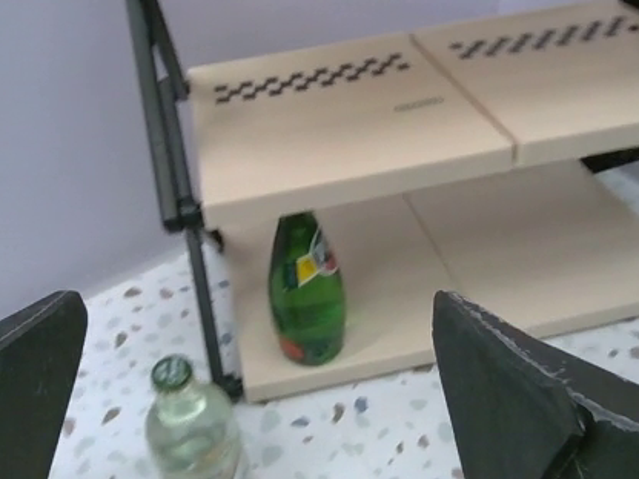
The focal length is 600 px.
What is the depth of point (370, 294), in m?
0.61
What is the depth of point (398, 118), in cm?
48.5
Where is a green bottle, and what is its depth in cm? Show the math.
Pixel: (304, 275)
Endpoints: (269, 288), (343, 288)
Size in pixels = 343 - 269 = 74 px
True size ≈ 6.2 cm
Distance = focal length × true size / size in pixels = 600 × 6.2 / 74 = 50.3 cm
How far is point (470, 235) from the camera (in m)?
0.67
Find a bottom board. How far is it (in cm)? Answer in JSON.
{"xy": [536, 244], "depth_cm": 64.4}
